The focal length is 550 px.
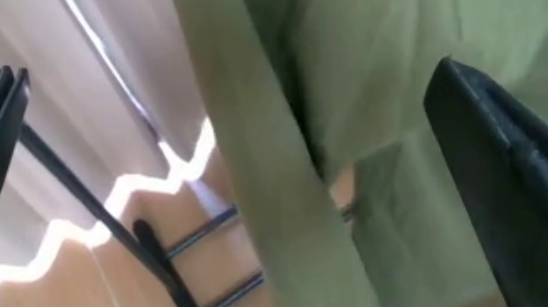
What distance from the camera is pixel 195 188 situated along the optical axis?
1.320 m

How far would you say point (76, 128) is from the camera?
1098 millimetres

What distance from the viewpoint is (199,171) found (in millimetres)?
1339

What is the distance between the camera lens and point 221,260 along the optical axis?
4.044ft

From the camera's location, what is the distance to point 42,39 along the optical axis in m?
0.874

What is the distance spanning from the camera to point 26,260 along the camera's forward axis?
1263 mm

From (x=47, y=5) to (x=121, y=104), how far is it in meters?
0.291

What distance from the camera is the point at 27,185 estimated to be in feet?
3.545

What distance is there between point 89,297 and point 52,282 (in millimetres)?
109

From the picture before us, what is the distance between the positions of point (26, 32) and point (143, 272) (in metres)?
0.624

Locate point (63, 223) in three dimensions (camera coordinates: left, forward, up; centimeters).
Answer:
(50.5, 127.1, -17.0)

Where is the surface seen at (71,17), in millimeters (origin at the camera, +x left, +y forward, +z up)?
(333, 852, 224)

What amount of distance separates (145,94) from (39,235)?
45.4 cm

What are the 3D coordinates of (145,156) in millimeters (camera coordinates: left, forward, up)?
(298, 1241, -7)

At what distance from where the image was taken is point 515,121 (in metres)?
0.129

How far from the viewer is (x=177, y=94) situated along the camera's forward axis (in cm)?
115.2

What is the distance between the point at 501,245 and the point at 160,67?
0.990m
